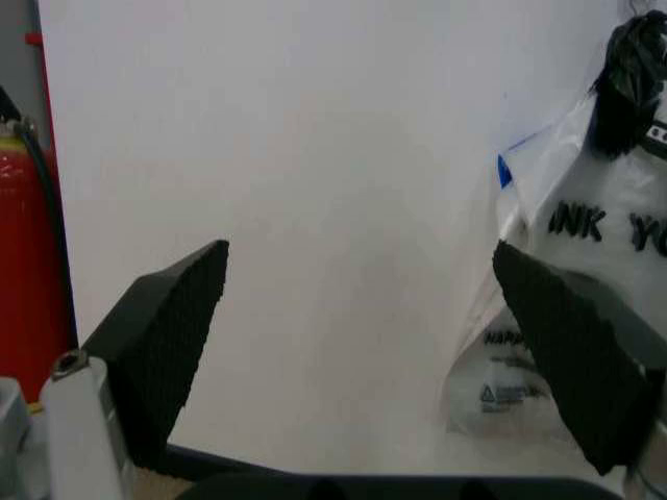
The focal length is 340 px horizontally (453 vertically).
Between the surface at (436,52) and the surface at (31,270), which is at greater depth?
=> The surface at (31,270).
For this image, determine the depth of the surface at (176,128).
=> Approximately 48.9 centimetres.
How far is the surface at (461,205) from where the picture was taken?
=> Approximately 46.1 centimetres.
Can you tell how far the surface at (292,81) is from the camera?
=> Approximately 45.7 centimetres.
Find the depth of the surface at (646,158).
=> Approximately 40.3 centimetres.
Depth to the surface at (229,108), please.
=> Approximately 47.4 centimetres.
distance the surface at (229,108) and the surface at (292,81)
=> Approximately 9.4 centimetres.
